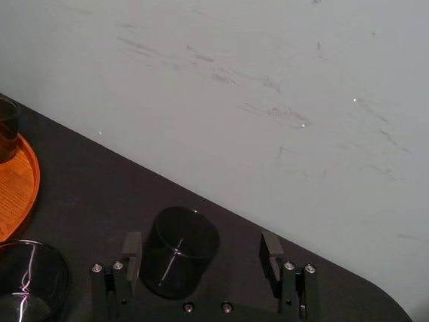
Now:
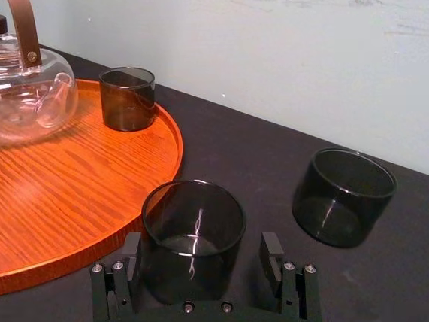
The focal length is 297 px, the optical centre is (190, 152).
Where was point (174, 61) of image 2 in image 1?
[53, 90]
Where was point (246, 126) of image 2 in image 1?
[115, 168]
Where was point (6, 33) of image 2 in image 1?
out of view
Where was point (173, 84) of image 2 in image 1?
[49, 113]
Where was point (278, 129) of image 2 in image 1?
[146, 174]
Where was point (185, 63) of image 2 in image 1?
[64, 95]
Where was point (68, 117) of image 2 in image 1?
out of view
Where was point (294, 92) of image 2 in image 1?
[164, 141]
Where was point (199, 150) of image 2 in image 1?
[59, 193]
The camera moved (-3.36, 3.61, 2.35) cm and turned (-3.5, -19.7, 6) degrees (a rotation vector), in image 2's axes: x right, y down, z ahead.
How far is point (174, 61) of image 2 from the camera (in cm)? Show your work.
Match in image 1: (53, 90)
Lens distortion: small
With the camera's turn undone = (53, 90) rotated by (3.5, 19.7, -6) degrees = (157, 86)
Disparity in y = 86 - 61 = 25 px
Pixels from centre = 86 - 152 = -66 px
Depth = (focal length * move down - pixels from centre * move ahead) / disparity = (297 * 3.61 - (-66) * 2.35) / 25 = (1072.17 - (-155.1)) / 25 = 1227.27 / 25 = 49.1 cm
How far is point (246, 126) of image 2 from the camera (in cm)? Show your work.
Match in image 1: (115, 168)
Lens distortion: small
With the camera's turn undone = (115, 168) rotated by (3.5, 19.7, -6) degrees = (220, 152)
Disparity in x = 220 - 246 = -26 px
Pixels from centre = 220 - 190 = 30 px
Depth = (focal length * move right - pixels from centre * move ahead) / disparity = (297 * (-3.36) - 30 * 2.35) / (-26) = (-997.92 - 70.5) / (-26) = -1068.42 / (-26) = 41.1 cm
